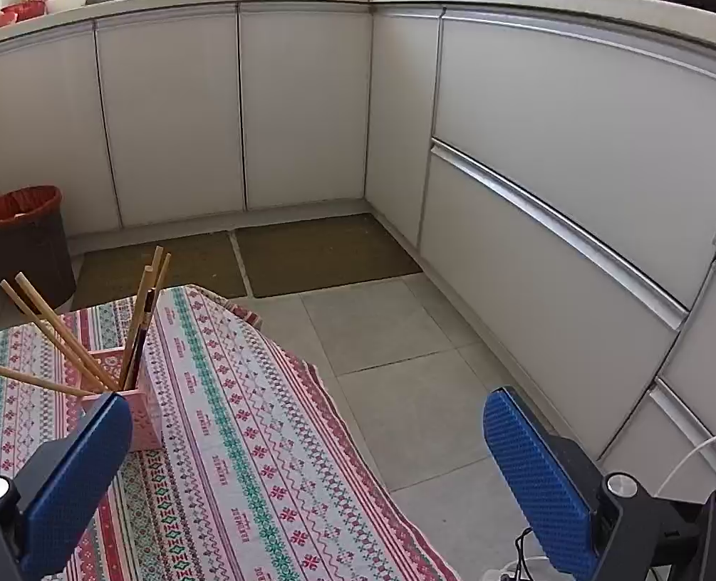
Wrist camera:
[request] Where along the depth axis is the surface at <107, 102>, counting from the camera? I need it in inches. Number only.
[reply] 39.1
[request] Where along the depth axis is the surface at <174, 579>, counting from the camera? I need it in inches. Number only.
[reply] 12.6
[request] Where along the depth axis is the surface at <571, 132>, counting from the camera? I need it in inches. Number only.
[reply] 24.1
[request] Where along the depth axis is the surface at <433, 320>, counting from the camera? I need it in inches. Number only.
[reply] 43.4
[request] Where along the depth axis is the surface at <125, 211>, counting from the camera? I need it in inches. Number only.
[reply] 47.1
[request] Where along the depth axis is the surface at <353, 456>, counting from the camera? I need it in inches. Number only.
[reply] 18.6
